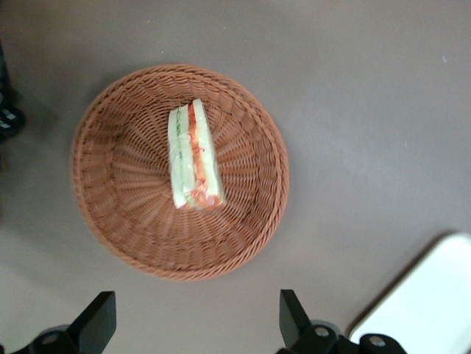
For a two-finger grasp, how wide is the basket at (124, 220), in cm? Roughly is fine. Just about 29 cm.
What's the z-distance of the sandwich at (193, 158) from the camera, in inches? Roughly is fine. The sandwich at (193, 158) sits about 13 in away.
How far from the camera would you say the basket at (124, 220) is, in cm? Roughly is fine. The camera is 43 cm from the basket at (124, 220).
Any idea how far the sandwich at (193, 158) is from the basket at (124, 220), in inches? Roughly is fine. I get 7 in.
